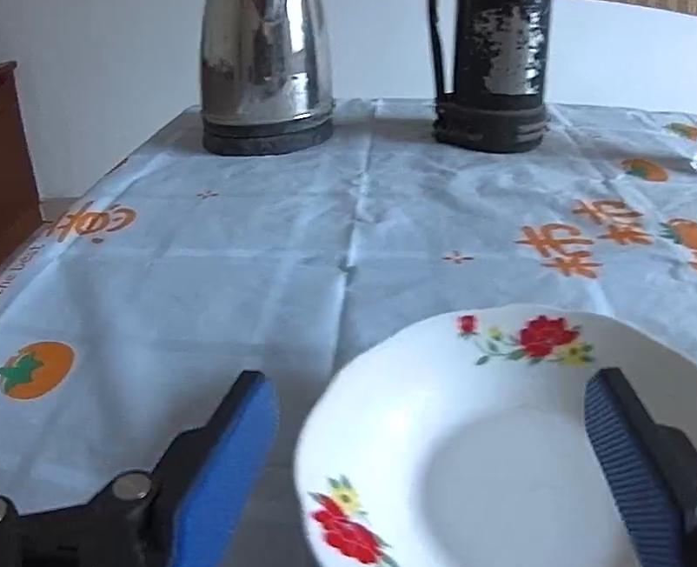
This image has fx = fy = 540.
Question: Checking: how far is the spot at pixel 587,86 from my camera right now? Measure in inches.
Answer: 66.9 inches.

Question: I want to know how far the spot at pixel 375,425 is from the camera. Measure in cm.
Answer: 21.8 centimetres.

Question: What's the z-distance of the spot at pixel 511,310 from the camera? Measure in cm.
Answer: 24.6 centimetres.

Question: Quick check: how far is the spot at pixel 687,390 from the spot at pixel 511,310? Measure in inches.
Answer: 3.6 inches.

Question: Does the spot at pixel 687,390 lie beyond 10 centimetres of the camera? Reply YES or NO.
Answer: YES.

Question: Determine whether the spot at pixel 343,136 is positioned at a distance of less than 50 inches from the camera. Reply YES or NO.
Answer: YES.

